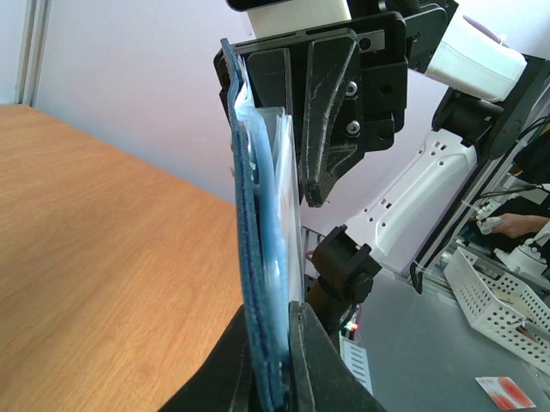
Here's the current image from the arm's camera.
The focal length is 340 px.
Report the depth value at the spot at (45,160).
The depth is 59.7cm.

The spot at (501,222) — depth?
I'd estimate 128.4cm.

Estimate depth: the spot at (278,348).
6.7cm.

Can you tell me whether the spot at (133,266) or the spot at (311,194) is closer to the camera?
The closer one is the spot at (311,194).

